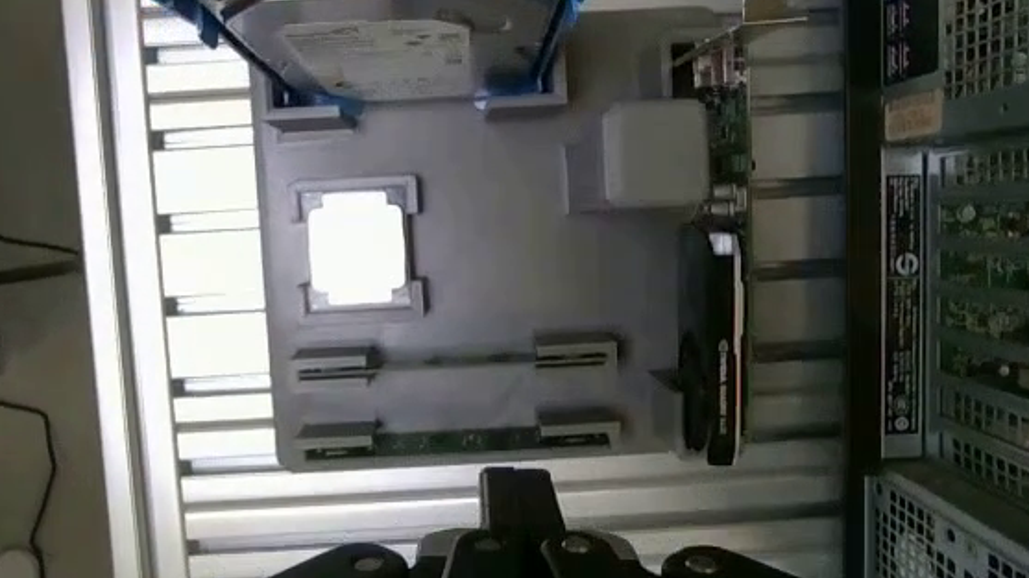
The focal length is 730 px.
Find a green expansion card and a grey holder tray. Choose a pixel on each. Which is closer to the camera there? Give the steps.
Green expansion card: pixel (728, 137), depth ≈ 26.7 cm
Grey holder tray: pixel (481, 240), depth ≈ 33.8 cm
Depths: 26.7 < 33.8
Closer: green expansion card
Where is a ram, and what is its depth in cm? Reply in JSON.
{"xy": [453, 440], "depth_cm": 33.9}
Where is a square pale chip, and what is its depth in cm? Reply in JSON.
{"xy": [363, 248], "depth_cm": 32.5}
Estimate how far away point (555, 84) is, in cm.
29.7
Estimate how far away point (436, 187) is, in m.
0.336
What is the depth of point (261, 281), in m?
0.348
